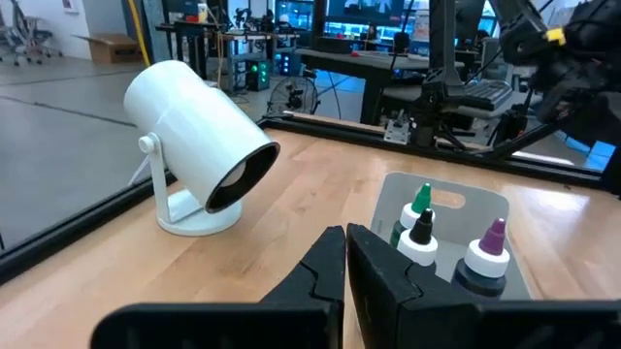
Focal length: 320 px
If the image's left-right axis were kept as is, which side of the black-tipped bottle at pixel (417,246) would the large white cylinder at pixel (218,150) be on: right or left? Left.
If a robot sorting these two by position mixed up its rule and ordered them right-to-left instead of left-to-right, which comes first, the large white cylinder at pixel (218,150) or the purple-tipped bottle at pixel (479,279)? The purple-tipped bottle.
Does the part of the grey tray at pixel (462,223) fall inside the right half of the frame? Yes.
